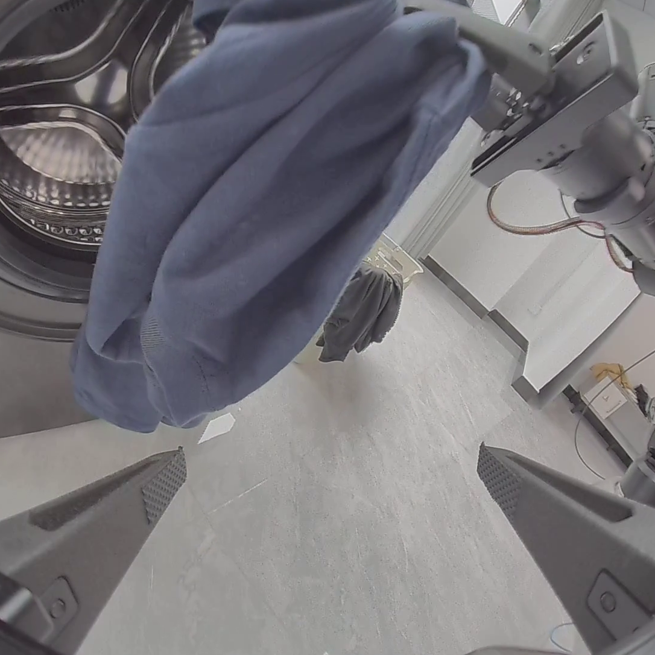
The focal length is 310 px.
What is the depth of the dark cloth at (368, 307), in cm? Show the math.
Real size ~ 24.9 cm
Endpoints: (337, 360), (389, 273)
Size in the image = sqrt((389 - 337)**2 + (360 - 273)**2) = 101 px
Distance from the camera = focal length * real size / size in the image = 310 * 24.9 / 101 = 76.4 cm
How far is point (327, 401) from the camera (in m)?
0.81
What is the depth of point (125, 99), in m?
0.39
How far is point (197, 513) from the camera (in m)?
0.43
